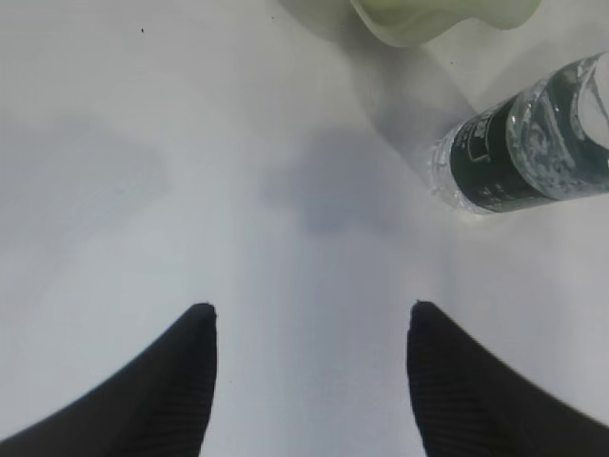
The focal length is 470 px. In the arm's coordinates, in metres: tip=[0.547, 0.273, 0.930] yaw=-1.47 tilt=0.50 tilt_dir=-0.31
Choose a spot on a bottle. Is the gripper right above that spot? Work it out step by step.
Bottle: pixel (533, 151)
Spot straight below the gripper: (255, 291)
Gap right in the image ≈ 0.105 m
Gap up in the image ≈ 0.064 m
Image right, in the arm's axes = (cos(yaw), sin(yaw)) = (cos(-1.47), sin(-1.47)) = (0.101, -0.995)
Image up, in the arm's axes = (-sin(yaw), cos(yaw)) = (0.995, 0.101)
Move = gap right × image right + gap up × image up = 0.105 × (0.101, -0.995) + 0.064 × (0.995, 0.101) = (0.074, -0.098) m
New position = tip + move = (0.547, 0.273) + (0.074, -0.098) = (0.621, 0.175) m
Distance to move = √(0.074² + (-0.098)²) = 0.123 m
Lined up (within 0.02 m)? 0.123 ≥ 0.02, so no
